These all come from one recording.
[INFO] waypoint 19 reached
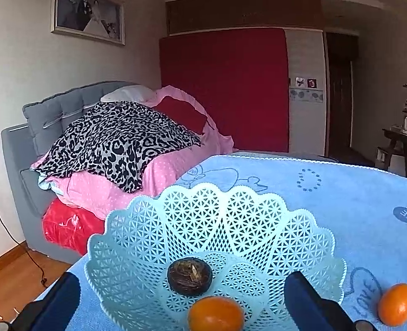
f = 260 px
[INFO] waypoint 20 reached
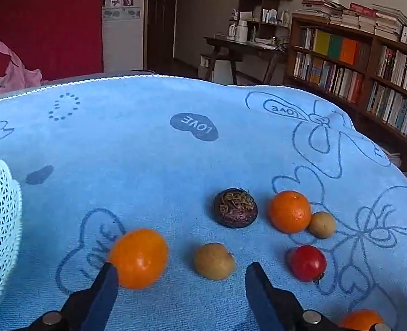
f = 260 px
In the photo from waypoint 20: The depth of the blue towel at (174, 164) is 0.9 ft.
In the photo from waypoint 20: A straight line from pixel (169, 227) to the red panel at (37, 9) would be 11.5 ft long.
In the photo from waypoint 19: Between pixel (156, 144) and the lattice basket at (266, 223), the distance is 3.3 ft.
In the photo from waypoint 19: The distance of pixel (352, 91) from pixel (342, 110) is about 1.8 ft.
